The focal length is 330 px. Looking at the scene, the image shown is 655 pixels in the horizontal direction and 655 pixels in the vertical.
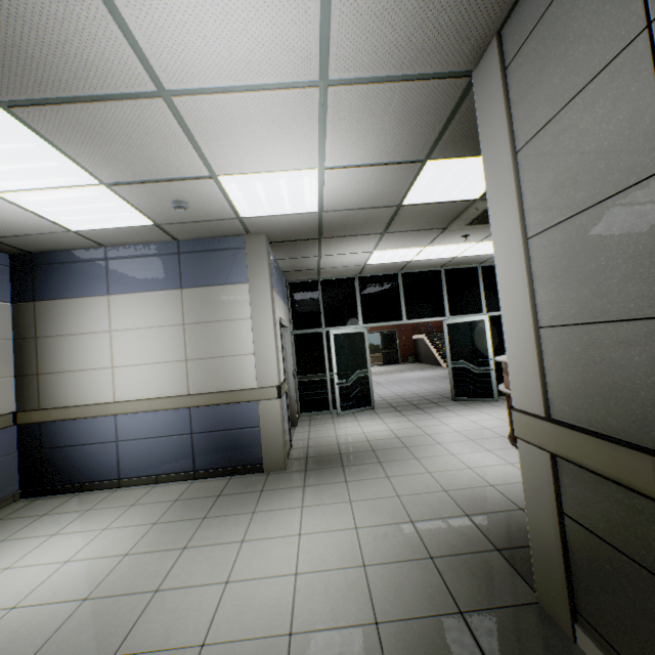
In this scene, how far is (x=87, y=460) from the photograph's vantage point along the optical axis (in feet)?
14.4

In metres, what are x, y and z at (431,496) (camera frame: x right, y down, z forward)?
(1.06, 1.72, 3.33)

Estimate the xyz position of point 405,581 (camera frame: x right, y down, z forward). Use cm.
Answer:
(53, 171, 221)

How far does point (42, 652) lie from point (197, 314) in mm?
3361

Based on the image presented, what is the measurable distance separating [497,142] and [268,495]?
3.87m

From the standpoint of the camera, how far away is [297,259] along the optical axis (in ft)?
20.2

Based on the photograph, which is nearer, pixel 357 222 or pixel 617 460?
pixel 617 460

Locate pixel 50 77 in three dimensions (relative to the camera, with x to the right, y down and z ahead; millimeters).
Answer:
(-1568, -1418, 1855)

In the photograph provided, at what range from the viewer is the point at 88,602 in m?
2.30

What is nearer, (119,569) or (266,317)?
(119,569)

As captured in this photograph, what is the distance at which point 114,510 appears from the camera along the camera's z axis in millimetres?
3721

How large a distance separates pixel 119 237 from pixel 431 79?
160 inches

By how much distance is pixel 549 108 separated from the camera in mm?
1556

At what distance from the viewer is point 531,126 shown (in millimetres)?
1682

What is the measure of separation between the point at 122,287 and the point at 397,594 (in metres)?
4.69

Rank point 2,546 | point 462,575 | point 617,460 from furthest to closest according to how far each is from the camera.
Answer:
1. point 2,546
2. point 462,575
3. point 617,460

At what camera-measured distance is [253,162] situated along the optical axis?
2873 mm

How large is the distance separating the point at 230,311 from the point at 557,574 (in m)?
4.12

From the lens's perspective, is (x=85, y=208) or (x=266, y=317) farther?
(x=266, y=317)

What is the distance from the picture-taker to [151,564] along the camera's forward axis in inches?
105

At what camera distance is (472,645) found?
5.63 feet

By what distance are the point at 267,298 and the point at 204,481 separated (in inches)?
101

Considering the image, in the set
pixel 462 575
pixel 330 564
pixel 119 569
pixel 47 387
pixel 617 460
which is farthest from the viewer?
pixel 47 387
